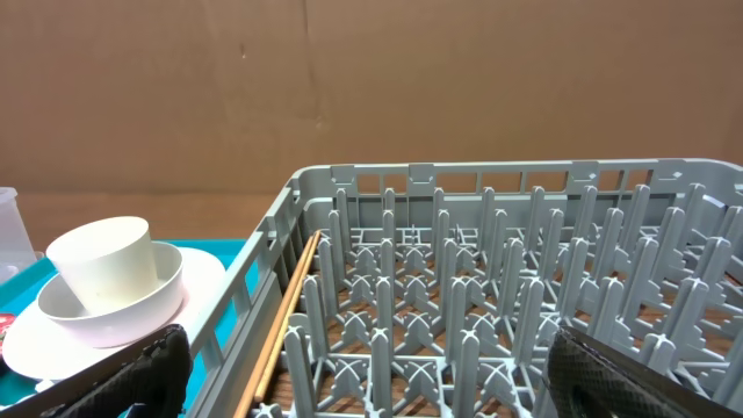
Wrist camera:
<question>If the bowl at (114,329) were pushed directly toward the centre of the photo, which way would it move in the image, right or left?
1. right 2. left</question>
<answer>1. right</answer>
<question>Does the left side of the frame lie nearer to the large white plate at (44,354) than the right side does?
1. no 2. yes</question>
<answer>2. yes</answer>
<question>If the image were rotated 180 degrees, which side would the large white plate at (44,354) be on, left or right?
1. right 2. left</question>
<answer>1. right</answer>
